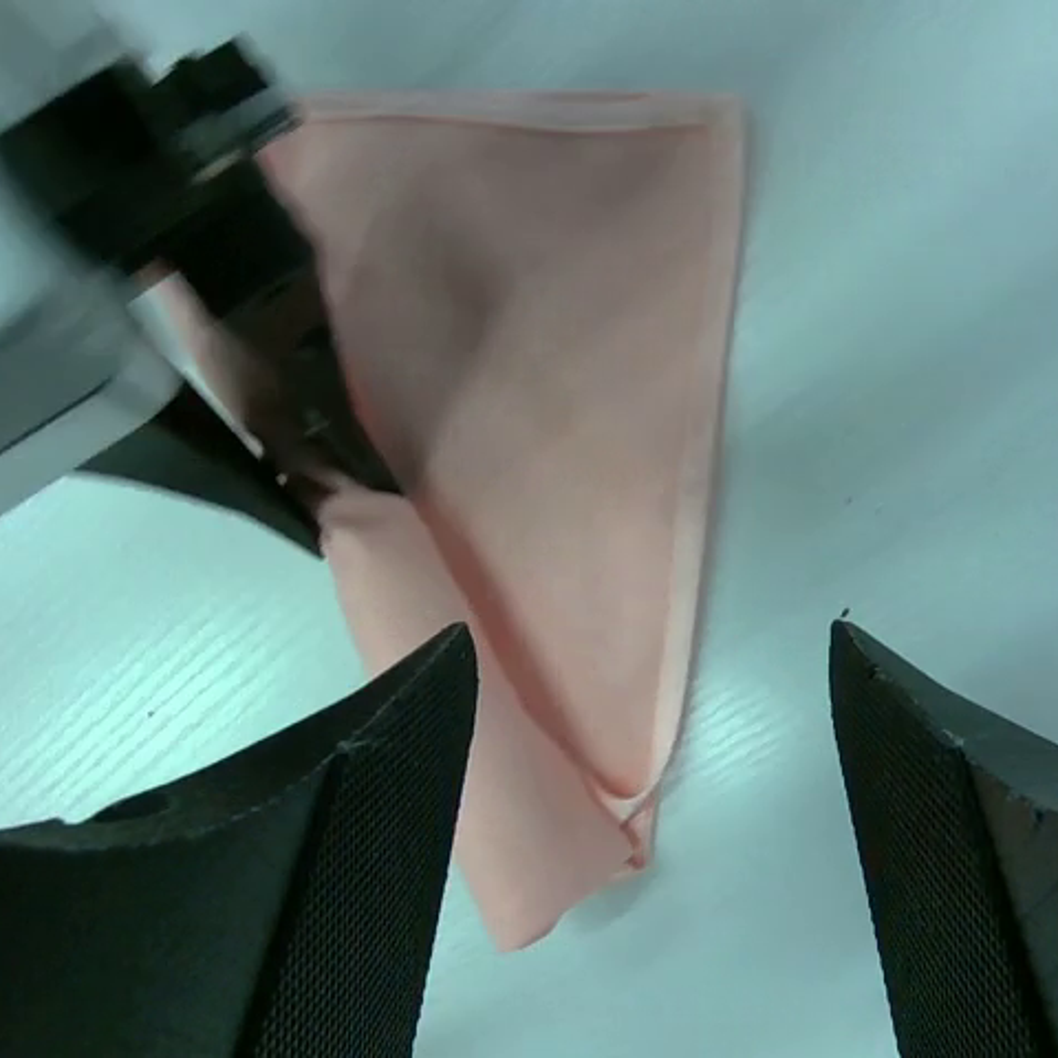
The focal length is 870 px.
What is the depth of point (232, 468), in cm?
20.4
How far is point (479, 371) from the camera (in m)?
0.245
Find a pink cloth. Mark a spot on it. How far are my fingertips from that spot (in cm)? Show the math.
Where the fingertips would meet: at (648, 651), depth ≈ 14.9 cm
Pink cloth: at (527, 252), depth ≈ 23.9 cm
Ahead = object depth − fingertip depth = 23.9 − 14.9 = 9.0 cm
Right of the fingertips ≈ -3.5 cm
Down from the fingertips ≈ -9.8 cm
Total distance = √(ahead² + right² + down²) = √(9.0² + (-3.5)² + (-9.8)²) = 13.8 cm
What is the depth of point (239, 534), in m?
0.273
